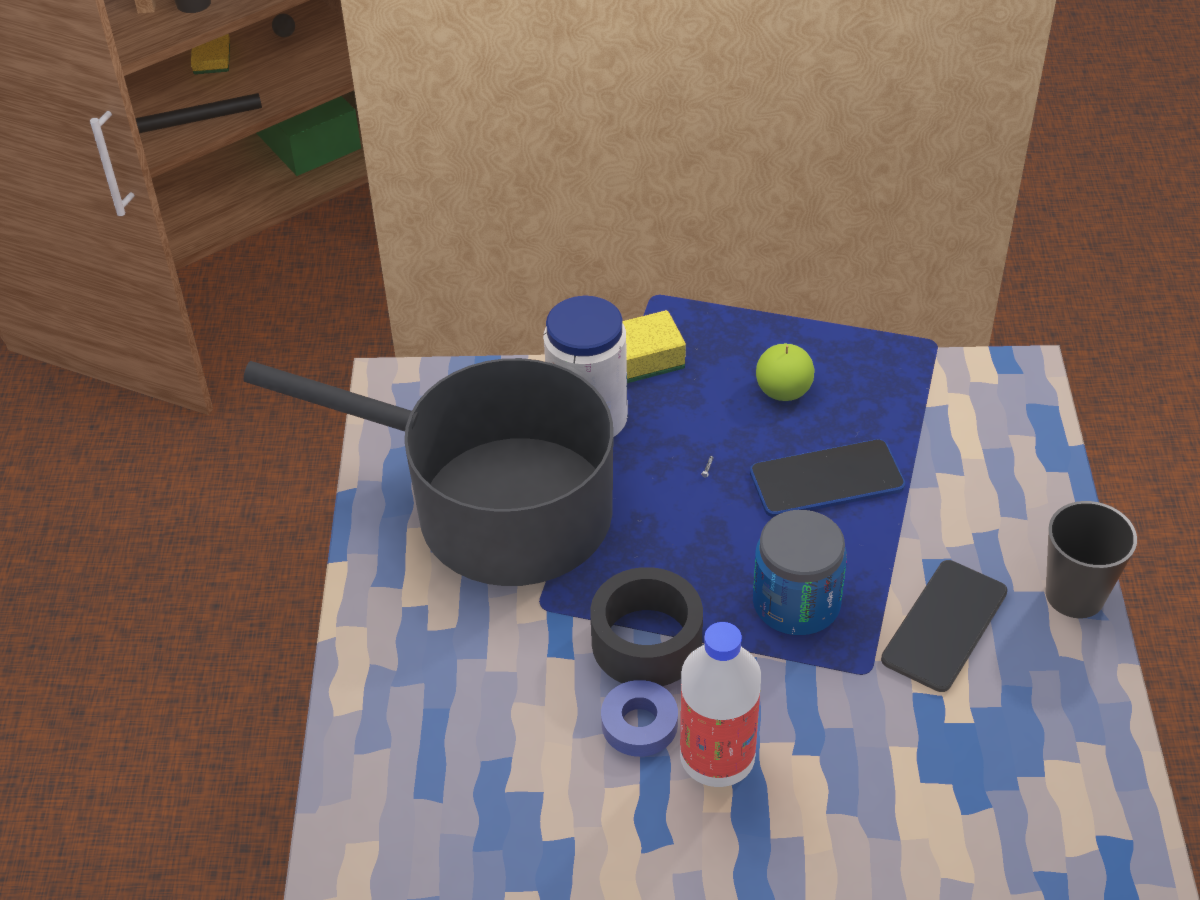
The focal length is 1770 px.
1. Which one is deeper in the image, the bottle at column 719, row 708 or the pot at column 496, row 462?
pot
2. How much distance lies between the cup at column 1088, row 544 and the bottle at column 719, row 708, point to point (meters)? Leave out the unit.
0.4
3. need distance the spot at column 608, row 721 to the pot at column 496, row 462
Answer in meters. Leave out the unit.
0.3
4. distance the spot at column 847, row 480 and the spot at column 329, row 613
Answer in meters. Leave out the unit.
0.5
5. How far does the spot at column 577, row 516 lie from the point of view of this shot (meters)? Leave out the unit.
1.7
